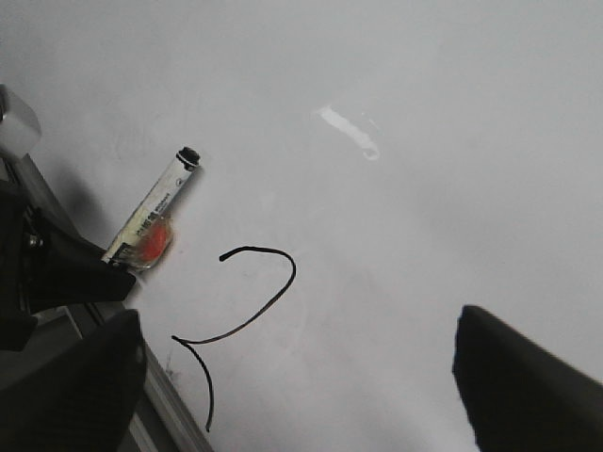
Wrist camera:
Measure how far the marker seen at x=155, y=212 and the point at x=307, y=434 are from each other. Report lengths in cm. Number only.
17.8
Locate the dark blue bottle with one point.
Not in the image.
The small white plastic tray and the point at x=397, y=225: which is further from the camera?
Not in this picture.
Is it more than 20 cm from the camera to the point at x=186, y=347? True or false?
True.
